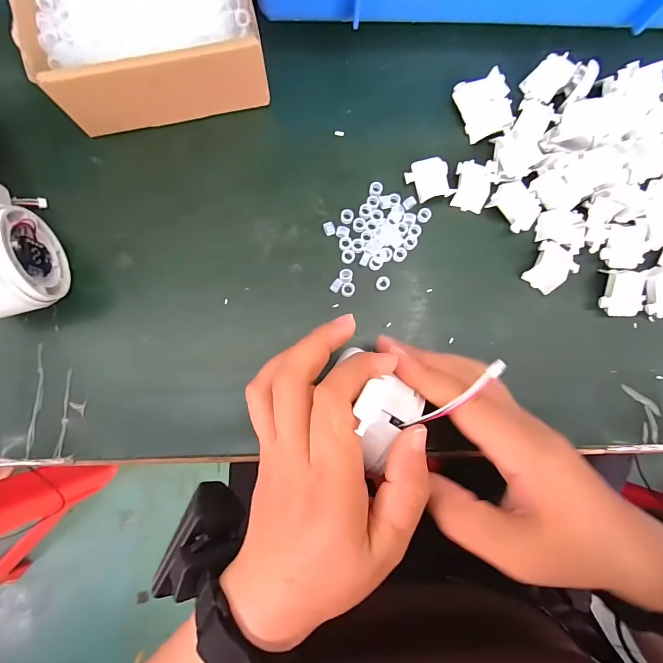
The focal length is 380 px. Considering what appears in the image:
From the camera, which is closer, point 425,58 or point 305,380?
point 305,380

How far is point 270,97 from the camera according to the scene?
272 mm

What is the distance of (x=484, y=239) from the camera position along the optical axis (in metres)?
0.268

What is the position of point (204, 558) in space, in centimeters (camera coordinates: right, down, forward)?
(-7.2, 13.0, 21.8)

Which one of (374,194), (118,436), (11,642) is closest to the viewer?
(118,436)

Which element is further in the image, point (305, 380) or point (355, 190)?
point (355, 190)

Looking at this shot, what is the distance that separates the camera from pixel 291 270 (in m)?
0.259

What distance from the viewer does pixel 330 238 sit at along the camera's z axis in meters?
0.262

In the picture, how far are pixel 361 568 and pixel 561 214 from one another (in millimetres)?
254

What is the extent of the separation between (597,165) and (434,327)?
15.6cm

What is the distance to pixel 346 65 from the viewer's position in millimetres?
278

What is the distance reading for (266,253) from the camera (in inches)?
10.26

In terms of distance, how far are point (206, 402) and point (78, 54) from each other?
0.227 meters

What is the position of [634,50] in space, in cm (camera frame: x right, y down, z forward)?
(22.3, -20.6, 27.9)

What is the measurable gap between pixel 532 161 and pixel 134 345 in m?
0.297

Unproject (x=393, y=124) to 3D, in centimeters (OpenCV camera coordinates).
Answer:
(4.5, -15.0, 27.5)

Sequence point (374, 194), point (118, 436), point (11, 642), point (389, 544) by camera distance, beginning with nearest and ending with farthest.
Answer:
point (389, 544) < point (118, 436) < point (374, 194) < point (11, 642)

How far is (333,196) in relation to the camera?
0.267 m

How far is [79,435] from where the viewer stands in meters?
0.237

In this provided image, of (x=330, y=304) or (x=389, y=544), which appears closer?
(x=389, y=544)

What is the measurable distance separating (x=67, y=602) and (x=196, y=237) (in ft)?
3.772

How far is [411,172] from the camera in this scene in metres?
0.268

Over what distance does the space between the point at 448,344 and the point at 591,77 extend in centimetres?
20.8
